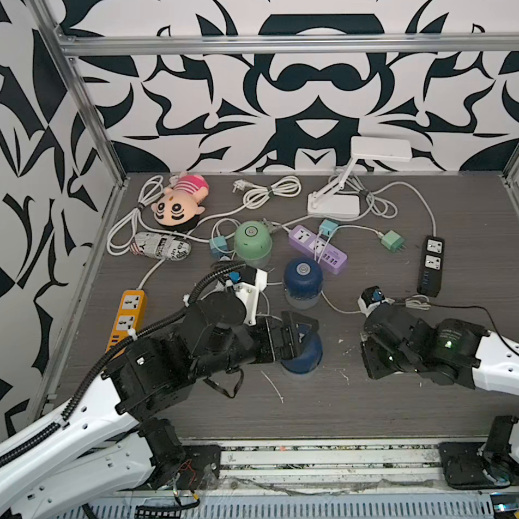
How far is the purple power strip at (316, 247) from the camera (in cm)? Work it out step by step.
Endpoints: (288, 227), (345, 267)
Actual size: about 18.1 cm
Size in the image = sqrt((345 - 288)^2 + (267 - 227)^2) = 70 px
Focal length: about 410 px
Distance = focal length * actual size / size in the image = 410 * 18.1 / 70 = 106.0 cm
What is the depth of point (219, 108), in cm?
109.0
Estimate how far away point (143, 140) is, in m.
1.171
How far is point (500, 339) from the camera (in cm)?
53.5
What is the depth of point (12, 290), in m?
0.814
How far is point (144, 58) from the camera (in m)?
0.983
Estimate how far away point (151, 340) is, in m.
0.530
